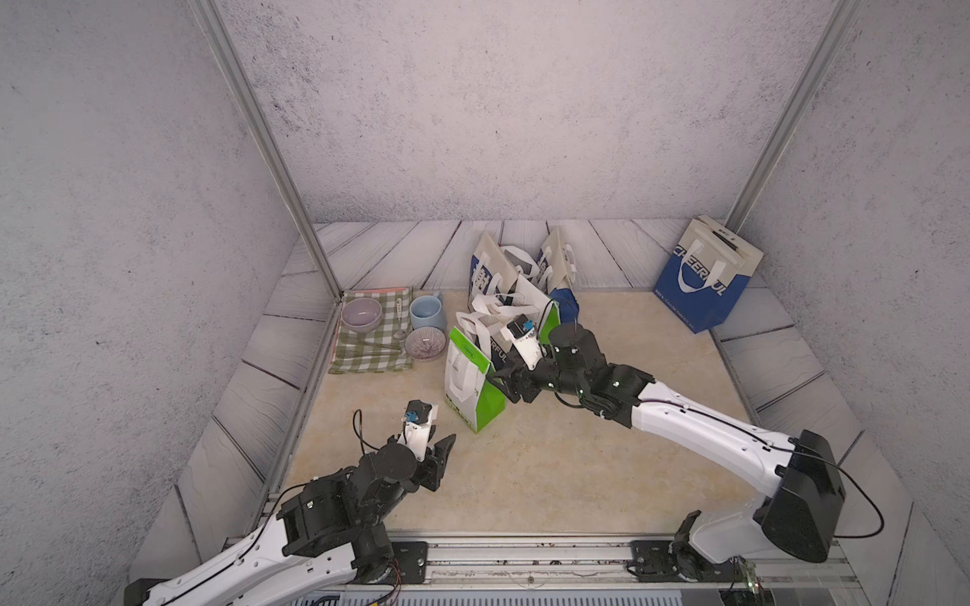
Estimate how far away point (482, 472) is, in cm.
87.0
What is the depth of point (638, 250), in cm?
116.2
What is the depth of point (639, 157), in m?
0.94
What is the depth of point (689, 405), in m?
0.51
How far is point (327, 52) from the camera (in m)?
0.78
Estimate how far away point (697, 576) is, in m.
0.66
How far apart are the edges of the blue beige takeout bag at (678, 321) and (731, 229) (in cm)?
29.0
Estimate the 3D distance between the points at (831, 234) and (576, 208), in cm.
55.4
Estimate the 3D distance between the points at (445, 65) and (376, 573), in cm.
98.3
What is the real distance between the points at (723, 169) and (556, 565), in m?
1.00
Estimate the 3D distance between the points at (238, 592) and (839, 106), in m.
1.28
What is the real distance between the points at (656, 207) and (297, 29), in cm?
92.0
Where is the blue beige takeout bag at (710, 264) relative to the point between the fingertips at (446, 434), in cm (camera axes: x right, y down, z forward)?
65.1, -35.8, 28.6
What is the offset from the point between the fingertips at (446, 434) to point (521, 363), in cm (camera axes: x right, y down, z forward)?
13.6, -13.8, -4.8
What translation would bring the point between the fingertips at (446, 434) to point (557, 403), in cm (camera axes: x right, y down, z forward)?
20.3, -6.1, -1.7
